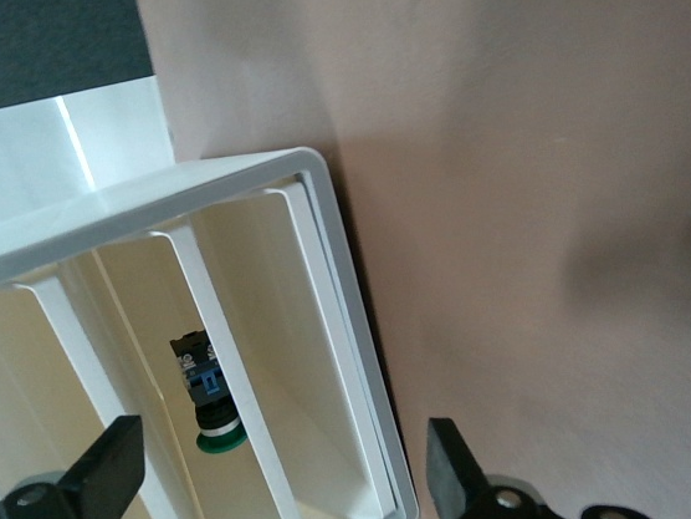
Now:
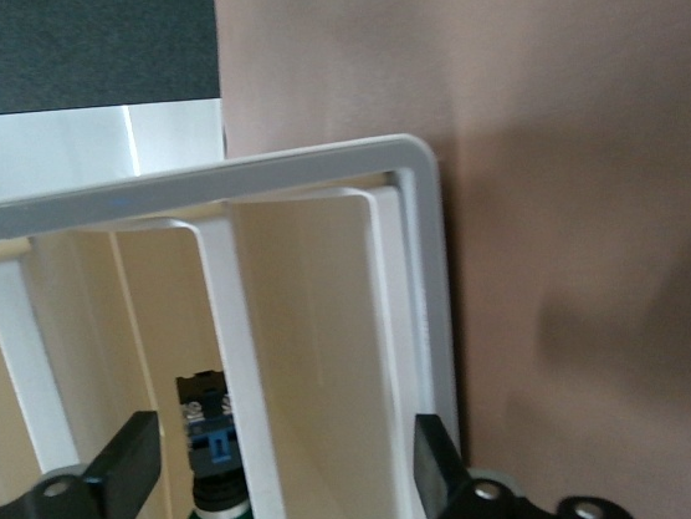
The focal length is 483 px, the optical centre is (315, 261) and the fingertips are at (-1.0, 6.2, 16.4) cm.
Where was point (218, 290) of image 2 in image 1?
[192, 279]
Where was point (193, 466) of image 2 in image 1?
[193, 399]
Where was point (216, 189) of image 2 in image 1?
[179, 207]
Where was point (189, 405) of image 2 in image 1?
[183, 357]
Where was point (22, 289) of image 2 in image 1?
[63, 294]
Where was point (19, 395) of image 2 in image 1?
[75, 367]
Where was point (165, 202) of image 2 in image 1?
[146, 221]
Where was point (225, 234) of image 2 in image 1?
[189, 236]
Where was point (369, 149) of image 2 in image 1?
[279, 162]
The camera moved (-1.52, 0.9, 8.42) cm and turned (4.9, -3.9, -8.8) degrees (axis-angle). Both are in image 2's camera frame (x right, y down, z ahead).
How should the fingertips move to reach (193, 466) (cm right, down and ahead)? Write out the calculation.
Match in image 1: (193, 399)
Lens distortion: small
Without the rotation = (193, 399) rotated by (-4.9, 3.9, 8.8) degrees = (202, 424)
Parallax in y = 424 − 466 = -42 px
Pixels from centre = 424 − 261 = 163 px
Depth = (focal length × move down − pixels from centre × move ahead) / parallax = (483 × 0.9 − 163 × 8.42) / (-42) = (434.7 − 1372.46) / (-42) = -937.76 / (-42) = 22.3 cm
Right of the camera = (x − centre x) × depth / focal length = (193 − 315) × 22.3 / 483 = -5.6 cm
Down from the camera = (y − centre y) × depth / focal length = (466 − 261) × 22.3 / 483 = 9.5 cm
Offset = (right, down, depth) − fingertips = (-5.6, 9.5, 22.3) − (-1.0, 6.2, 16.4) = (-4.6, 3.3, 5.9) cm
Would closing now pinch that exact spot? no
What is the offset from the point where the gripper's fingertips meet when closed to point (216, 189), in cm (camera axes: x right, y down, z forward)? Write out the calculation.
Match in image 1: (179, 207)
Lens distortion: small
Without the rotation = (179, 207) rotated by (-4.9, 3.9, 8.8) degrees = (221, 232)
Parallax in y = 232 − 189 = 43 px
Pixels from centre = 232 − 261 = -29 px
Depth = (focal length × move down − pixels from centre × move ahead) / parallax = (483 × 0.9 − (-29) × 8.42) / 43 = (434.7 − (-244.18)) / 43 = 678.88 / 43 = 15.8 cm
Right of the camera = (x − centre x) × depth / focal length = (216 − 315) × 15.8 / 483 = -3.2 cm
Down from the camera = (y − centre y) × depth / focal length = (189 − 261) × 15.8 / 483 = -2.4 cm
Offset = (right, down, depth) − fingertips = (-3.2, -2.4, 15.8) − (-1.0, 6.2, 16.4) = (-2.2, -8.6, -0.6) cm
Would closing now pinch that exact spot? no
